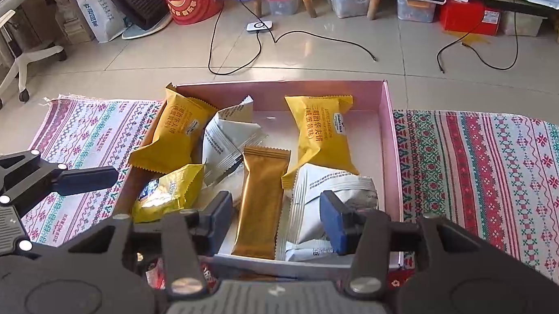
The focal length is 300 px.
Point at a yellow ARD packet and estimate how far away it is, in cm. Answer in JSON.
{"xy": [168, 191], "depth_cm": 24.9}
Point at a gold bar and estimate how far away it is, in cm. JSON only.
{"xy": [260, 201], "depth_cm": 25.0}
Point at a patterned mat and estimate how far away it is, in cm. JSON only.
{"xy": [482, 177], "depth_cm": 25.2}
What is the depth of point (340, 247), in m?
0.098
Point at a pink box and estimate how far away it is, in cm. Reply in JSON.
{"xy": [394, 152], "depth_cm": 24.4}
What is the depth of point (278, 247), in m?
0.237
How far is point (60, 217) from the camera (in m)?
0.297
